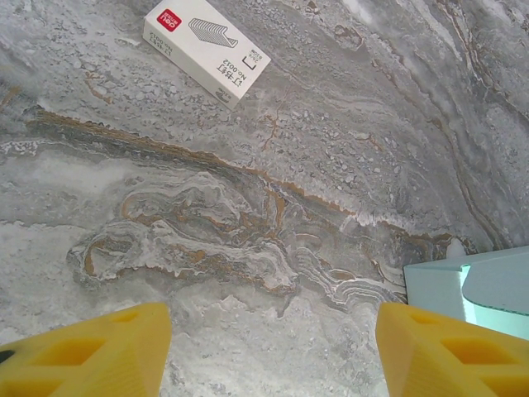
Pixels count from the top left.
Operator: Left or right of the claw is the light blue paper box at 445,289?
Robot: right
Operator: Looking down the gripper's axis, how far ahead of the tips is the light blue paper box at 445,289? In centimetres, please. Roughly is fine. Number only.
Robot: 7
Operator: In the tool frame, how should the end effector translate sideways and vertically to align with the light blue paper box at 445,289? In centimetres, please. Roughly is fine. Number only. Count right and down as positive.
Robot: [9, 5]
